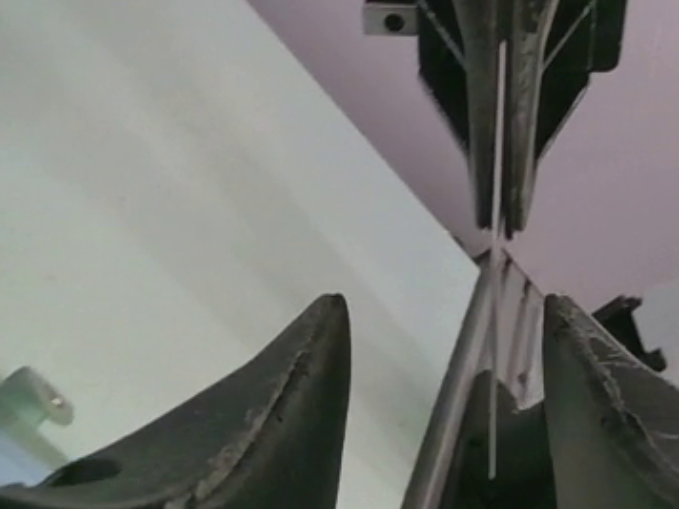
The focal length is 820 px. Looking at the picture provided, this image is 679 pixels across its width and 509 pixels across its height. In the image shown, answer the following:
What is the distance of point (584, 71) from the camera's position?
231 millimetres

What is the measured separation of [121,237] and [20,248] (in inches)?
2.26

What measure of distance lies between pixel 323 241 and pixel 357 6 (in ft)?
0.900

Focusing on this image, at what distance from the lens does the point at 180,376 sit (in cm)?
39.6

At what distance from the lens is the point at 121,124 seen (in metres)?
0.473

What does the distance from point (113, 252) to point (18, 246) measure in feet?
0.164

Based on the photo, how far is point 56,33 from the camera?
1.577ft

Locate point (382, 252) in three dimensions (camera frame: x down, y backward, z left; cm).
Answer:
(-0.2, -61.6, -3.4)

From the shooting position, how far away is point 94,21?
1.689 ft

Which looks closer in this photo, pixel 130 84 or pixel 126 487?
pixel 126 487

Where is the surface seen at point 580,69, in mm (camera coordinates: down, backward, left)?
(-54, -230, -70)

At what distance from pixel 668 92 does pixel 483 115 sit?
22.58 inches

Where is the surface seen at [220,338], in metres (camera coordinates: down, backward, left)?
(0.042, -0.431, 0.059)

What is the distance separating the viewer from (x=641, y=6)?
659mm

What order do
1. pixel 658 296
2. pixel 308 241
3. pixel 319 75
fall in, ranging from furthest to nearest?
1. pixel 319 75
2. pixel 308 241
3. pixel 658 296

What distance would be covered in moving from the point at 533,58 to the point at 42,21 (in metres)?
0.373

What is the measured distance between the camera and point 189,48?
582 millimetres

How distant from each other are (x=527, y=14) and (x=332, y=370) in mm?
103

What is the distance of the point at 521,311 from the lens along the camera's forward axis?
0.741 m

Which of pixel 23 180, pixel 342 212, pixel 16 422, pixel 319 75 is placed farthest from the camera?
pixel 319 75

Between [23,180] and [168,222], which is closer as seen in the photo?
[23,180]

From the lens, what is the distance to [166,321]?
411 mm

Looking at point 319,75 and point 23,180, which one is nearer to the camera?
point 23,180
